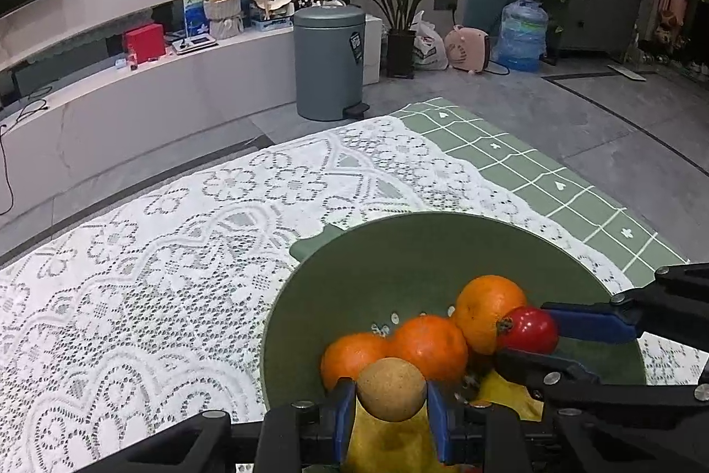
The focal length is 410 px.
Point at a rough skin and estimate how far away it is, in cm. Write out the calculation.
Position in the image: (392, 390)
Opposite edges: (377, 361), (408, 420)
Apparent span = √((408 - 377)² + (420 - 361)²) = 67 px
Physical span ≈ 2.5 cm
Distance from the camera = focal length × physical span / apparent span = 410 × 2.5 / 67 = 15.3 cm
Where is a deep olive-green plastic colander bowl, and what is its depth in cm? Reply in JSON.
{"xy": [393, 253], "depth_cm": 25.8}
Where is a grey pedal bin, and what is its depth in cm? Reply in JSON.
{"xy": [330, 63], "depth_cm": 122.3}
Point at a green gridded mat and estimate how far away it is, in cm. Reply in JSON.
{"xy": [558, 181], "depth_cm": 45.0}
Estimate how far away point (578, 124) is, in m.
1.59
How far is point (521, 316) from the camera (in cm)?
19.3
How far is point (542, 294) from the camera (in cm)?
25.7
